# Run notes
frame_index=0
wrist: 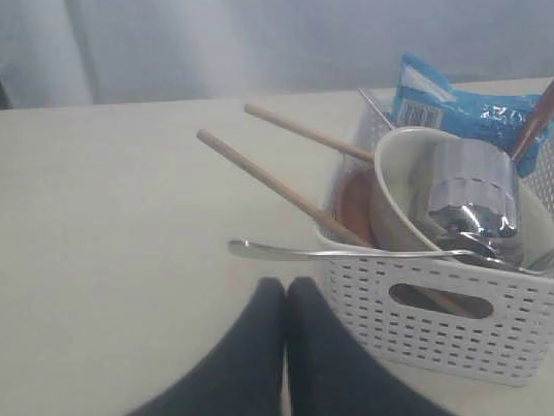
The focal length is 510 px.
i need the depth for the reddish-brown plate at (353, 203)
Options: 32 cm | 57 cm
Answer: 32 cm
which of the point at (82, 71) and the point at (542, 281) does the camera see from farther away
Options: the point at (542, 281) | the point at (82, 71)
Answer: the point at (82, 71)
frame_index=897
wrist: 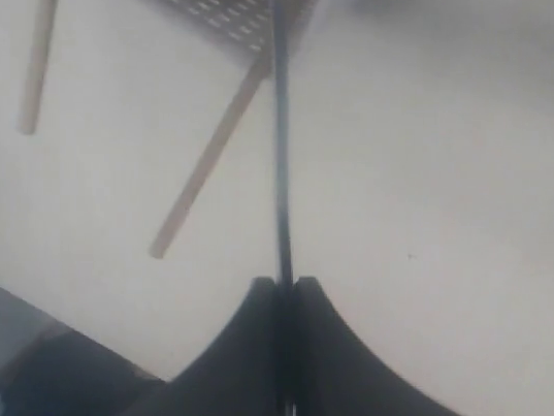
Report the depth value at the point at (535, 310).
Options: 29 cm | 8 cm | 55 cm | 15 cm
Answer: 29 cm
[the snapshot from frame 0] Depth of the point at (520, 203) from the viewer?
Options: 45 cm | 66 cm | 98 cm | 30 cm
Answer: 30 cm
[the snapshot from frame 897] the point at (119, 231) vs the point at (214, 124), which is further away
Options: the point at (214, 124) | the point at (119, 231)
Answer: the point at (119, 231)
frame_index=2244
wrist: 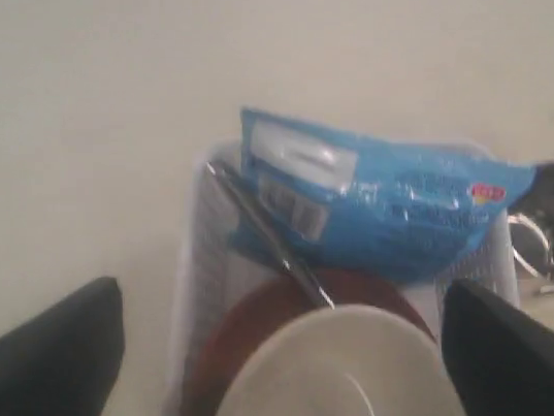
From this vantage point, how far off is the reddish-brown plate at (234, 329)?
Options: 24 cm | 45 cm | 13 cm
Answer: 24 cm
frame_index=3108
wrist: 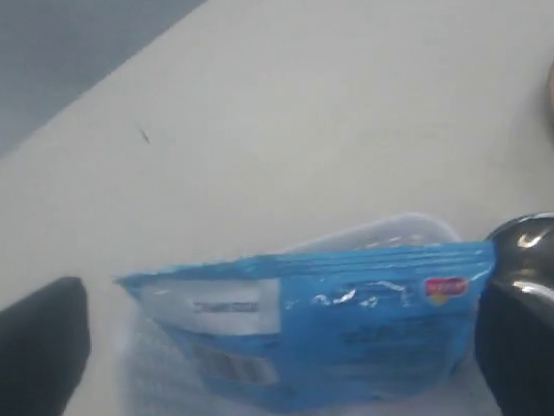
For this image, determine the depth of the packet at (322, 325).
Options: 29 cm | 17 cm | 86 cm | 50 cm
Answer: 17 cm
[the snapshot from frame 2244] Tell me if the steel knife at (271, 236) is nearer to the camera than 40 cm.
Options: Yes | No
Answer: Yes
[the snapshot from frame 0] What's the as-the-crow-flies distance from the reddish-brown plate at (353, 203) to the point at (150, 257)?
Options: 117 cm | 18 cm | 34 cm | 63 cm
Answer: 18 cm
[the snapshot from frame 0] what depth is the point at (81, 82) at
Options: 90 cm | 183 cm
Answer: 90 cm
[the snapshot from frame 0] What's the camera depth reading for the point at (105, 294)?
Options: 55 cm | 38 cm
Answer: 38 cm
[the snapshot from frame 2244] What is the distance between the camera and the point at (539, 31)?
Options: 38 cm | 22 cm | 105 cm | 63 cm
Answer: 38 cm
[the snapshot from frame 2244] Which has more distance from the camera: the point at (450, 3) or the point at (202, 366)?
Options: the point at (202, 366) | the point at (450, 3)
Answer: the point at (450, 3)
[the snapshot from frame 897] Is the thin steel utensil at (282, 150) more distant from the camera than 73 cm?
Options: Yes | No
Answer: No
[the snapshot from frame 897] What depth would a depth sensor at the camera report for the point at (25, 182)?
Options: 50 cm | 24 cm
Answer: 50 cm
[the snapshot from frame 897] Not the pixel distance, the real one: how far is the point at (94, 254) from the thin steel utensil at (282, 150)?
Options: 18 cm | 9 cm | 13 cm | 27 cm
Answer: 27 cm
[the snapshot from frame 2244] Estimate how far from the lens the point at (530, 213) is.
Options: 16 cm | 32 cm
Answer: 32 cm
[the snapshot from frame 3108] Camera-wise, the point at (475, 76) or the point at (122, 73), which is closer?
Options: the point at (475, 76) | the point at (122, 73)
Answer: the point at (475, 76)
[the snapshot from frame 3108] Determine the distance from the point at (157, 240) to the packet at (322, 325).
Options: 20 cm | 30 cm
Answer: 20 cm
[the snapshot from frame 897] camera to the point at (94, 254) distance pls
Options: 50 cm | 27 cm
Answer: 50 cm
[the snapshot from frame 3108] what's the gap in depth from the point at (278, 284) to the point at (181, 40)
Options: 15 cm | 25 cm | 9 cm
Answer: 25 cm
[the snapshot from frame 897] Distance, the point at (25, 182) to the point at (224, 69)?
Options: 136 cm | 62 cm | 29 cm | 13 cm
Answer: 29 cm
